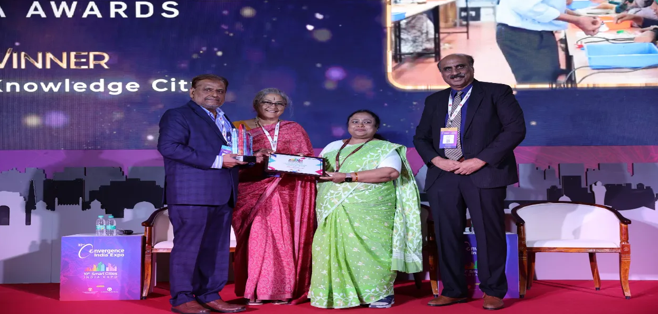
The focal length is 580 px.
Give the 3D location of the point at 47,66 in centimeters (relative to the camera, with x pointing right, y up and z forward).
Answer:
(-254, 81, 523)

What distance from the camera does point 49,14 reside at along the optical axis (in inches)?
208

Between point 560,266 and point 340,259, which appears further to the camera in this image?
point 560,266

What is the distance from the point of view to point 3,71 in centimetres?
523

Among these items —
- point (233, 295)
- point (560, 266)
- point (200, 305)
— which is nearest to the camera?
point (200, 305)

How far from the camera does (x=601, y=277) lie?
5088 mm

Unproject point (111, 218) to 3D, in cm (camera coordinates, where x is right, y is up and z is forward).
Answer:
(-179, -50, 476)

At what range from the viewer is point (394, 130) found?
518 cm

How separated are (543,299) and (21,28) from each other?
196 inches

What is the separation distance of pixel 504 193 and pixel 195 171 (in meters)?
1.98

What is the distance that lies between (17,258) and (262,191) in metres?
2.65

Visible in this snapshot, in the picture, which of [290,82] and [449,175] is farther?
[290,82]

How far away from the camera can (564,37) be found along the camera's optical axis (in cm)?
519

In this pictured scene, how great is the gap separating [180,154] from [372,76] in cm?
229

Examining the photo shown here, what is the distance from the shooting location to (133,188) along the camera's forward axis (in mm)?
5127

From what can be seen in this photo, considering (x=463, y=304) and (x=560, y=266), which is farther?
(x=560, y=266)

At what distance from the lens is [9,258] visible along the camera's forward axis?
16.8 feet

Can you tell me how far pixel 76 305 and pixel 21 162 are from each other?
182 centimetres

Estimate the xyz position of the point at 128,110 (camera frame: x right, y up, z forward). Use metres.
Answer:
(-1.81, 0.42, 5.21)

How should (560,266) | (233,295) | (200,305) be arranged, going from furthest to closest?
(560,266) > (233,295) > (200,305)

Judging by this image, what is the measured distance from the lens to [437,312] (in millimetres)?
3596

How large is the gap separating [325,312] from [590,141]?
298 centimetres

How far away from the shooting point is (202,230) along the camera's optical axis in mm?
3548
